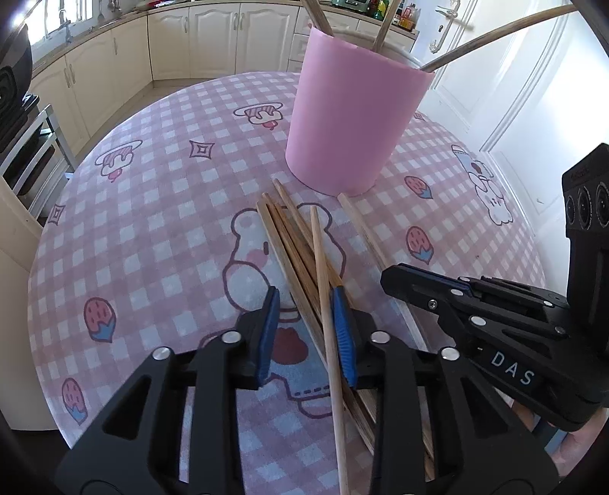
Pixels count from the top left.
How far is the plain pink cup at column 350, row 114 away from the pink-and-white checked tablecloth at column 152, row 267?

0.144 meters

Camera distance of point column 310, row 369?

0.109 meters

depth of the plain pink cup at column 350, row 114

0.116 meters

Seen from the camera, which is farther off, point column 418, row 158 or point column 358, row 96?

point column 418, row 158

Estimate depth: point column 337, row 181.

0.162 meters

